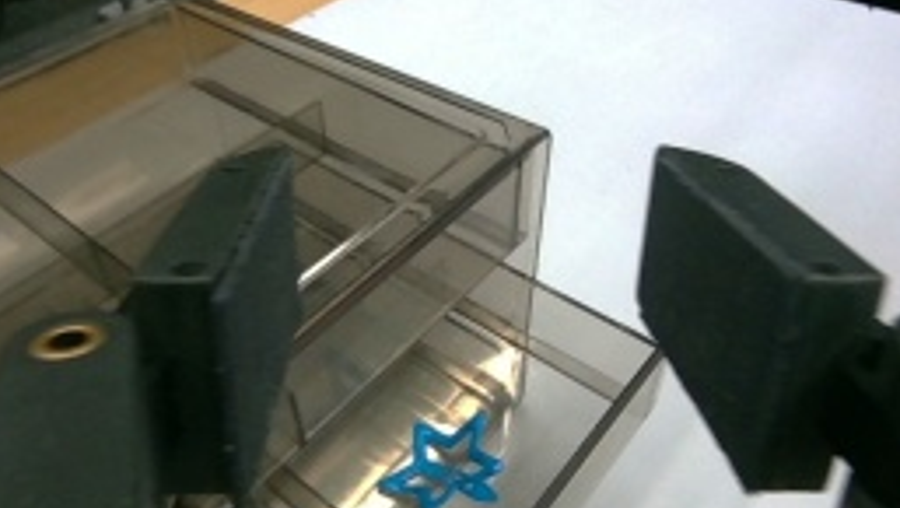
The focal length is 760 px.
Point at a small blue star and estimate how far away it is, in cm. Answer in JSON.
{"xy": [439, 478], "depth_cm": 17.7}
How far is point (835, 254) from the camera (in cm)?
7.9
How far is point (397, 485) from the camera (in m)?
0.175
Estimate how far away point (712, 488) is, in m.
0.220
